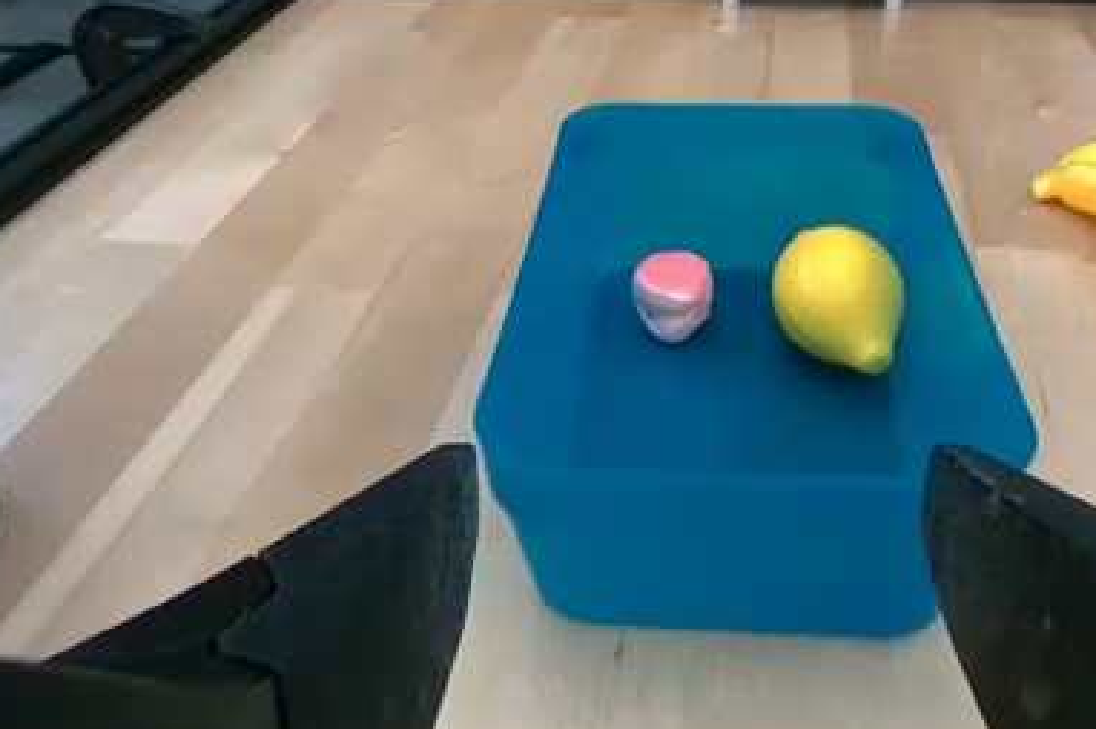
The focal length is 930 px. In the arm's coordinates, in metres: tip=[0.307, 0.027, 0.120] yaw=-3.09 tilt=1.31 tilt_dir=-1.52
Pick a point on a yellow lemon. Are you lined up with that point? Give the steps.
Yellow lemon: pixel (842, 299)
Spot straight below the gripper: below the picture
Error right in the picture: about 0.058 m
Error up in the picture: about 0.172 m
Picture right, in the arm's axes = (cos(yaw), sin(yaw)) = (cos(-3.09), sin(-3.09)) = (-0.999, -0.052)
Picture up, in the arm's axes = (-sin(yaw), cos(yaw)) = (0.052, -0.999)
Move = error right * picture right + error up * picture up = 0.058 * (-0.999, -0.052) + 0.172 * (0.052, -0.999) = (-0.049, -0.175) m
New position = tip + move = (0.307, 0.027) + (-0.049, -0.175) = (0.258, -0.148) m
Distance to move = sqrt((-0.049)^2 + (-0.175)^2) = 0.182 m
Lined up (within 0.02 m)? 0.182 >= 0.02, so no
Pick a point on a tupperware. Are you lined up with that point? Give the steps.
Tupperware: pixel (730, 348)
Spot straight below the gripper: below the picture
Error right in the picture: about 0.026 m
Error up in the picture: about 0.190 m
Picture right, in the arm's axes = (cos(yaw), sin(yaw)) = (cos(-3.09), sin(-3.09)) = (-0.999, -0.052)
Picture up, in the arm's axes = (-sin(yaw), cos(yaw)) = (0.052, -0.999)
Move = error right * picture right + error up * picture up = 0.026 * (-0.999, -0.052) + 0.190 * (0.052, -0.999) = (-0.016, -0.191) m
New position = tip + move = (0.307, 0.027) + (-0.016, -0.191) = (0.291, -0.164) m
Distance to move = sqrt((-0.016)^2 + (-0.191)^2) = 0.192 m
Lined up (within 0.02 m)? 0.192 >= 0.02, so no
